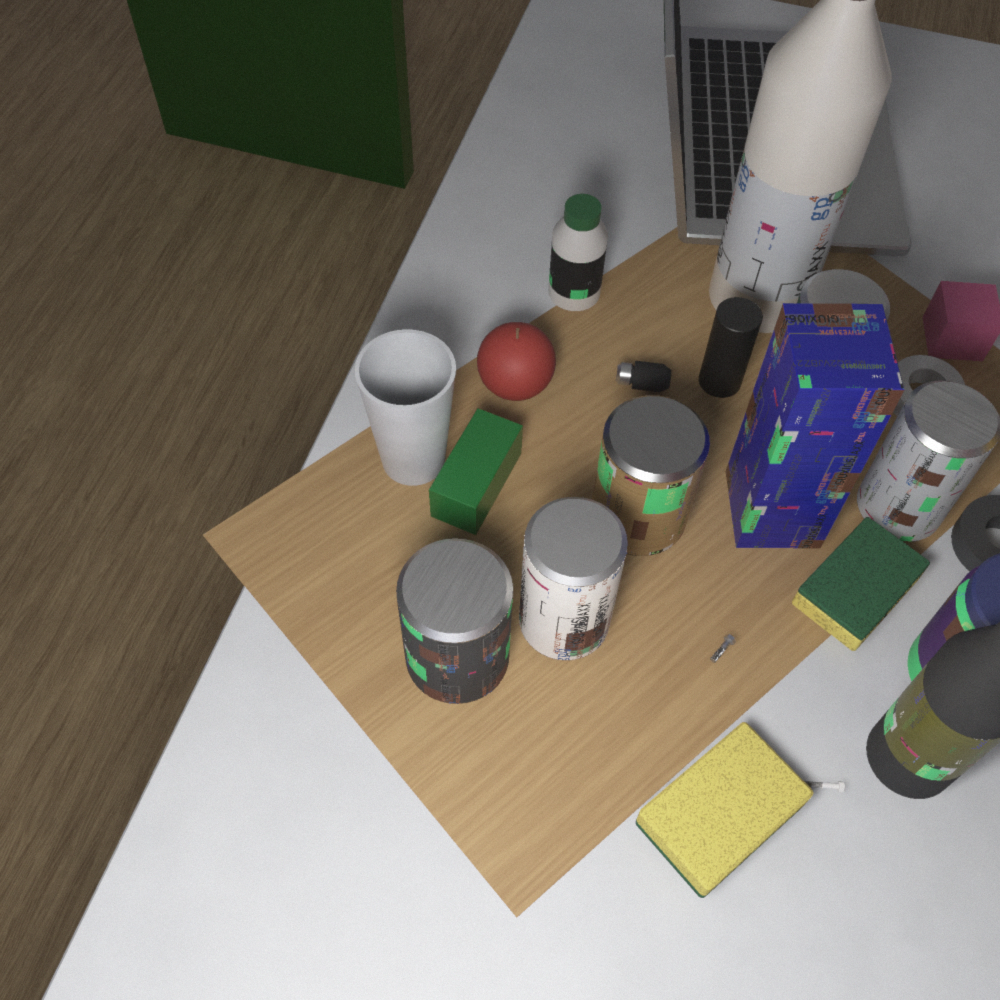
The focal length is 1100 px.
Between the bolt at (723,647) and point (677,203), the one closer to the camera is the bolt at (723,647).
Between the cube at (962,321) and point (699,33), the one closer to the camera is the cube at (962,321).
Between the plug at (644,376) and point (79,285), the one closer to the camera is the plug at (644,376).
The depth at the box at (476,471) is 826 millimetres.
From where the picture was taken, point (209,293) is about 2121 millimetres away.
Point (995,516) sits 838 millimetres from the camera.
The segment joining the plug at (644,376) and the cube at (962,321) has a length of 265 millimetres.
